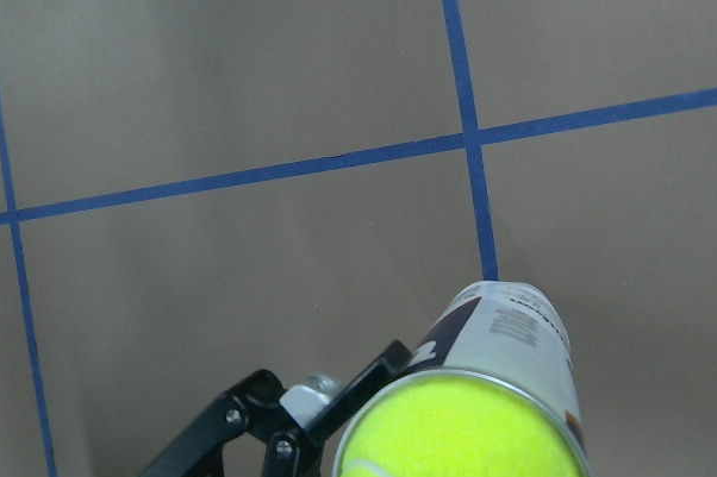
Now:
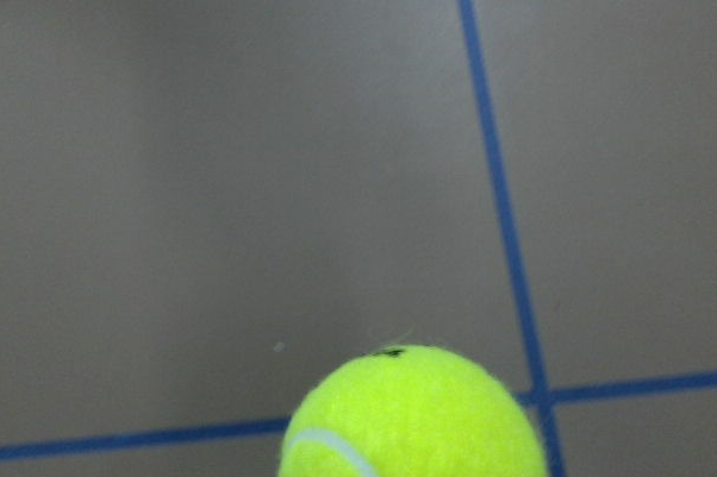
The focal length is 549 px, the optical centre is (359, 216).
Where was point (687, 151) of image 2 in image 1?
out of view
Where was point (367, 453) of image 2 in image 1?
moved
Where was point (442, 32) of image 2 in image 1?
out of view
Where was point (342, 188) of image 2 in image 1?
out of view
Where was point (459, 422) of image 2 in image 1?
moved
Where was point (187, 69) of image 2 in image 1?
out of view
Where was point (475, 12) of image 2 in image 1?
out of view
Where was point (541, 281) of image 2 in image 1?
out of view
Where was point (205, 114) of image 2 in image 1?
out of view
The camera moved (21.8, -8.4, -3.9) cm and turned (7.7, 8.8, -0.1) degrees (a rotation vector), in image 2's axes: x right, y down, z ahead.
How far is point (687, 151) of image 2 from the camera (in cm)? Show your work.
In image 1: out of view, so can't triangulate
Depth ≈ 35.4 cm
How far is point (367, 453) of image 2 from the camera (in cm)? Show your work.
In image 1: it moved, so can't triangulate
Depth ≈ 11.0 cm
